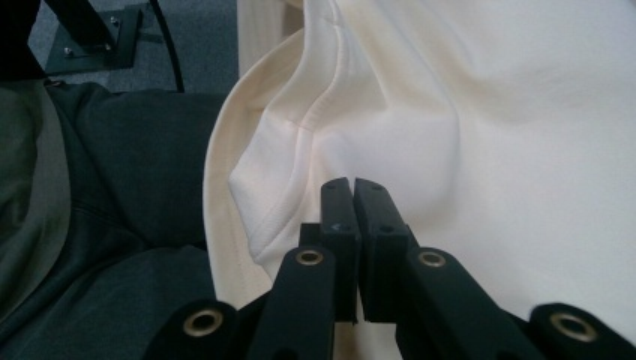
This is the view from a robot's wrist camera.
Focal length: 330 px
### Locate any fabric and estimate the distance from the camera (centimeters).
486,113, 20.0 centimetres

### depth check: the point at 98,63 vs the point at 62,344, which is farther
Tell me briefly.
Farther: the point at 98,63

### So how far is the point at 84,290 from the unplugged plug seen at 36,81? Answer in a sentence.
The camera can't see the unplugged plug from here.

